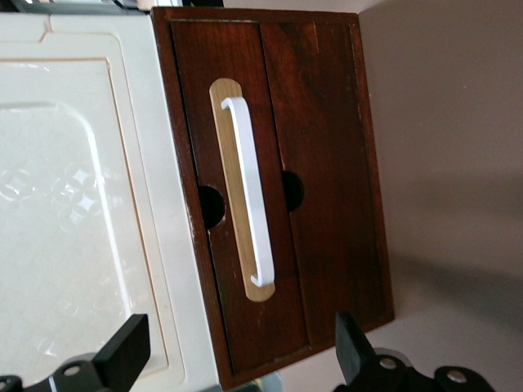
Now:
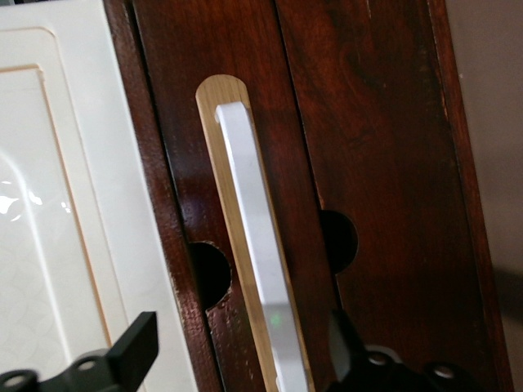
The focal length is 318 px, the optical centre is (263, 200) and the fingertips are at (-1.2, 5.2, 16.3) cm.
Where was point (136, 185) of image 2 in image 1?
[167, 145]
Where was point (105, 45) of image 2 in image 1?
[152, 50]
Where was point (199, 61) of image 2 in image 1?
[212, 68]
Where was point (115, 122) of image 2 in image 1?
[156, 101]
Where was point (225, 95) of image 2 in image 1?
[228, 92]
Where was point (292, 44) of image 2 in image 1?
[270, 64]
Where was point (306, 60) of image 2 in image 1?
[278, 74]
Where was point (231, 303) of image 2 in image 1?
[224, 226]
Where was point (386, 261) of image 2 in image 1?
[321, 206]
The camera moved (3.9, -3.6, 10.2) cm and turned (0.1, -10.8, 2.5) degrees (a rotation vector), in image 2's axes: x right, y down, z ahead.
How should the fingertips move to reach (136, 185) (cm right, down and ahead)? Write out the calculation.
Same point in image 1: (167, 145)
Lens distortion: small
Corrected for the turn = (167, 145) rotated by (-0.1, 10.8, -2.5) degrees = (227, 150)
Parallax in x = 227 − 136 = 91 px
Pixels from centre = 227 − 263 = -36 px
Depth = (focal length × move right − pixels from centre × move ahead) ÷ parallax = (318 × 3.9 − (-36) × 10.2) ÷ 91 = (1240.2 − (-367.2)) ÷ 91 = 1607.4 ÷ 91 = 17.7 cm
Right of the camera = (x − centre x) × depth ÷ focal length = (136 − 263) × 17.7 ÷ 318 = -7.1 cm
Down from the camera = (y − centre y) × depth ÷ focal length = (185 − 200) × 17.7 ÷ 318 = -0.8 cm
Offset = (right, down, depth) − fingertips = (-7.1, -0.8, 17.7) − (-1.2, 5.2, 16.3) = (-5.9, -6.0, 1.4) cm
Would closing now pinch that exact spot? no
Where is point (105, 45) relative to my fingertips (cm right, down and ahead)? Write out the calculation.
Same point in image 1: (152, 50)
Lens distortion: small
Corrected for the turn = (152, 50) rotated by (-0.1, 10.8, -2.5) degrees = (210, 61)
Parallax in x = 210 − 105 = 105 px
Pixels from centre = 210 − 263 = -53 px
Depth = (focal length × move right − pixels from centre × move ahead) ÷ parallax = (318 × 3.9 − (-53) × 10.2) ÷ 105 = (1240.2 − (-540.6)) ÷ 105 = 1780.8 ÷ 105 = 17.0 cm
Right of the camera ≈ -8.6 cm
Down from the camera ≈ -8.4 cm
Offset = (right, down, depth) − fingertips = (-8.6, -8.4, 17.0) − (-1.2, 5.2, 16.3) = (-7.4, -13.6, 0.7) cm
Would closing now pinch that exact spot? no
